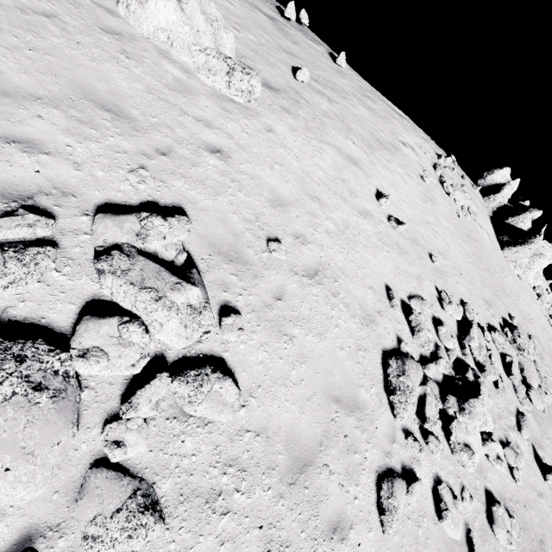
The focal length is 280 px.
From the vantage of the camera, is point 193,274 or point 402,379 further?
point 402,379

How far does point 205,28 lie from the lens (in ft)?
29.2

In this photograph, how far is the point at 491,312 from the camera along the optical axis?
1369 centimetres

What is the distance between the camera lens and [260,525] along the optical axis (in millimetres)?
4016

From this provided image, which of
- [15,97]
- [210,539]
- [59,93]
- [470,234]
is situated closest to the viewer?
[210,539]

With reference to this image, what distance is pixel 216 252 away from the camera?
5.80 meters

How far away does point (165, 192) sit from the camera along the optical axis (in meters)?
5.73

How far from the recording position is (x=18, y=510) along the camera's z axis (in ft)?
9.31

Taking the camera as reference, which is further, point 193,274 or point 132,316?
point 193,274

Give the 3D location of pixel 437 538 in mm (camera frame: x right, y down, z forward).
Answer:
(3403, 5527, 5809)

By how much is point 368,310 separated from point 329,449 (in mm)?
3948

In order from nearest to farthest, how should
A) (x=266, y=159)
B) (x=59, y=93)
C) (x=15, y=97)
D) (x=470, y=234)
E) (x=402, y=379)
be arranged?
(x=15, y=97) → (x=59, y=93) → (x=402, y=379) → (x=266, y=159) → (x=470, y=234)

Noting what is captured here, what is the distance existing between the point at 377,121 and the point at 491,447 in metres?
16.0

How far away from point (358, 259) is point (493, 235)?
1888 centimetres

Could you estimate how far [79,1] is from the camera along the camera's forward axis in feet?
23.6

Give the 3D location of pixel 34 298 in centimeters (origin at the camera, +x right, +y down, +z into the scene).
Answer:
(-325, 31, 372)

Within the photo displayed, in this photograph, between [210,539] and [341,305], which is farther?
[341,305]

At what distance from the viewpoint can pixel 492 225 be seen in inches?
881

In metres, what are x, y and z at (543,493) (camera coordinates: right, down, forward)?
(9.13, 7.42, 9.41)

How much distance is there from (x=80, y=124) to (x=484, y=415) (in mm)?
12646

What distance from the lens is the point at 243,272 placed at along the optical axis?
19.6ft

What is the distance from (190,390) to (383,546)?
4614 millimetres

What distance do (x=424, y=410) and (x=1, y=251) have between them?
9.02 metres
